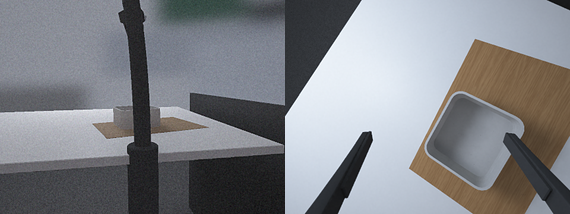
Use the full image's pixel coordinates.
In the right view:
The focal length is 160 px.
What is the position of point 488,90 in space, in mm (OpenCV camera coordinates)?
(171, -45, 445)

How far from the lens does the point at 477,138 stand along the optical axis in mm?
439

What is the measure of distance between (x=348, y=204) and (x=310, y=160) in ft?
0.799

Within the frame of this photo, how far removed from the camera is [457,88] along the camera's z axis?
470 millimetres

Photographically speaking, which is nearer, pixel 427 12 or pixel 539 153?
pixel 539 153

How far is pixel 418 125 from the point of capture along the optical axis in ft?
1.626

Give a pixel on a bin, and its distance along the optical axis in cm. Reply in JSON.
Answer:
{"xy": [472, 139], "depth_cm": 44.2}

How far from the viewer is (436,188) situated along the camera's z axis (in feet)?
1.514

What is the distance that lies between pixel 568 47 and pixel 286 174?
1.077m

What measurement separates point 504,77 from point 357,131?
51.3cm

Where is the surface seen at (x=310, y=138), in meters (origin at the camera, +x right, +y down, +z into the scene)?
(-0.481, 0.128, 0.624)

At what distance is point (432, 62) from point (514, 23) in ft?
0.821

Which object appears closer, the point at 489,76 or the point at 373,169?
the point at 489,76

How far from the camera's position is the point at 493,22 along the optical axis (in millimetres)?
460

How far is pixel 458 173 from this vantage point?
0.374 metres

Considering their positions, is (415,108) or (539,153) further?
(415,108)

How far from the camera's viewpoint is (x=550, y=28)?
0.418 meters

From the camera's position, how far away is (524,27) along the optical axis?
0.435 m
